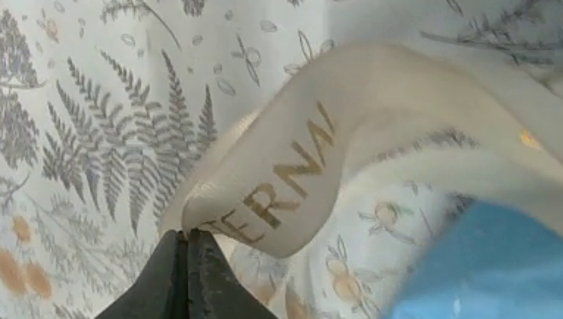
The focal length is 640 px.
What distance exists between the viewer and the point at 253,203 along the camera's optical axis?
0.473ft

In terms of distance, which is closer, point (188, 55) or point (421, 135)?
point (421, 135)

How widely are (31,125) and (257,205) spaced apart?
26.8 centimetres

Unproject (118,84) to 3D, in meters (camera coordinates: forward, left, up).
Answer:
(0.308, 0.082, 0.037)

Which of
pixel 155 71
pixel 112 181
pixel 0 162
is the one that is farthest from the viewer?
pixel 0 162

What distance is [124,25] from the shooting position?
293 millimetres

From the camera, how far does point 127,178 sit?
1.081 feet

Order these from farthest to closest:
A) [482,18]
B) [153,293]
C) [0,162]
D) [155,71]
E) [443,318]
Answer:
[0,162]
[155,71]
[482,18]
[443,318]
[153,293]

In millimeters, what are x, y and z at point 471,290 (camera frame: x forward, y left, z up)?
(171, -48, -34)

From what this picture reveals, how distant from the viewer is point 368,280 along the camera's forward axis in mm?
261

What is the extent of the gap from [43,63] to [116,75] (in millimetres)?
60

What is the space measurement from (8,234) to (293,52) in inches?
11.43

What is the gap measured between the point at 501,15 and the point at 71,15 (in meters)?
0.21

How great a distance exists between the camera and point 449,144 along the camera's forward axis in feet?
0.59

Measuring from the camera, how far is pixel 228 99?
0.27m

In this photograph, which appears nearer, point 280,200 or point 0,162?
point 280,200

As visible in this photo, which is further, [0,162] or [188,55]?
[0,162]

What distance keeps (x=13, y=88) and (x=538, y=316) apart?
0.31 metres

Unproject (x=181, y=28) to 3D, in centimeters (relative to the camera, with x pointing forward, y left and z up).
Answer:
(27.3, 4.4, 5.7)

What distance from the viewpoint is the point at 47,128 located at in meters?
0.36

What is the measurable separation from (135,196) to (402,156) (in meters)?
0.18

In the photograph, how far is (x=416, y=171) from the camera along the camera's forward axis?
196 mm

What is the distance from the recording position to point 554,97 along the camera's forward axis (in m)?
0.14
